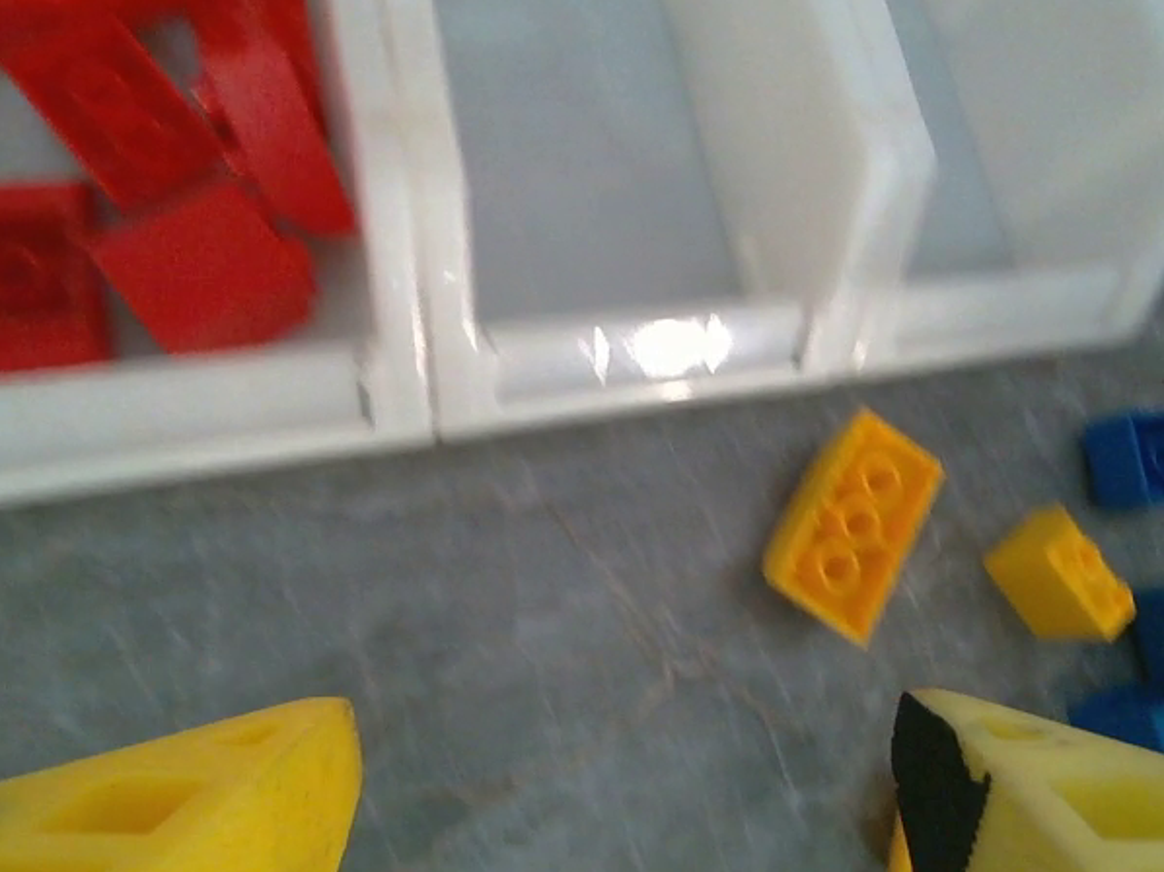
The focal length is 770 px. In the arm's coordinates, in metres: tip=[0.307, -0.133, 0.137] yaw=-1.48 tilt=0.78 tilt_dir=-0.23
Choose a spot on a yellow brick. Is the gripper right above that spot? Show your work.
Yellow brick: pixel (849, 526)
Going straight down, the gripper lands at: (487, 698)
Offset right in the picture ≈ 0.106 m
Offset up in the picture ≈ 0.049 m
Picture right, in the arm's axes = (cos(yaw), sin(yaw)) = (cos(-1.48), sin(-1.48)) = (0.091, -0.996)
Picture up, in the arm's axes = (-sin(yaw), cos(yaw)) = (0.996, 0.091)
Move = offset right × picture right + offset up × picture up = 0.106 × (0.091, -0.996) + 0.049 × (0.996, 0.091) = (0.058, -0.101) m
New position = tip + move = (0.307, -0.133) + (0.058, -0.101) = (0.365, -0.234) m
Distance to move = √(0.058² + (-0.101)²) = 0.116 m
Lined up (within 0.02 m)? 0.116 ≥ 0.02, so no
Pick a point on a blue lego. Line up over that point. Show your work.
Blue lego: pixel (1149, 458)
Going straight down, the gripper lands at: (487, 698)
Offset right in the picture ≈ 0.225 m
Offset up in the picture ≈ 0.077 m
Picture right, in the arm's axes = (cos(yaw), sin(yaw)) = (cos(-1.48), sin(-1.48)) = (0.091, -0.996)
Picture up, in the arm's axes = (-sin(yaw), cos(yaw)) = (0.996, 0.091)
Move = offset right × picture right + offset up × picture up = 0.225 × (0.091, -0.996) + 0.077 × (0.996, 0.091) = (0.097, -0.217) m
New position = tip + move = (0.307, -0.133) + (0.097, -0.217) = (0.404, -0.350) m
Distance to move = √(0.097² + (-0.217)²) = 0.238 m
Already lined up (within 0.02 m)? 0.238 ≥ 0.02, so no
